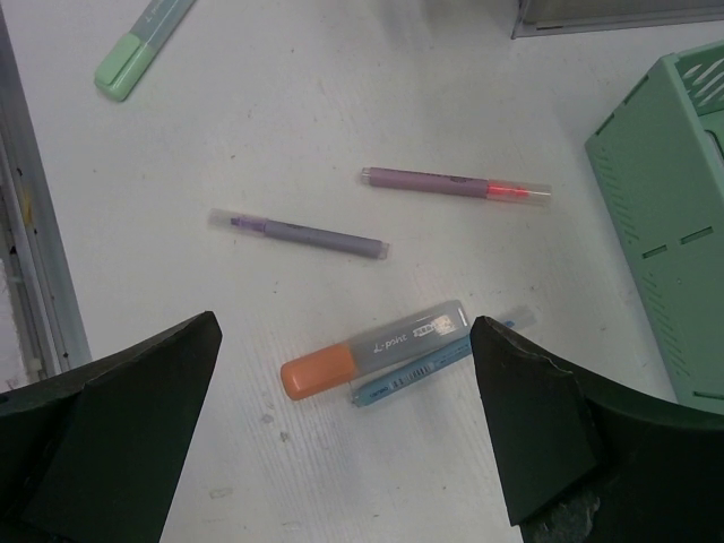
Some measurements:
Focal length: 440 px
Q1. Sweeping upward from the bottom border of the picture, would the aluminium rail at <34, 250> be reached after the blue pen at <413, 377>?
Options: yes | no
A1. yes

Q2. Mirror the photo across its vertical centre line. From the orange-capped highlighter at <373, 352>, which way is the aluminium rail at <34, 250> now, left or right?
Options: right | left
A2. right

Q3. After a 180-degree roll of the camera about its lens axis, is the aluminium rail at <34, 250> pictured to the right or left of the blue pen at <413, 377>?
Options: right | left
A3. right

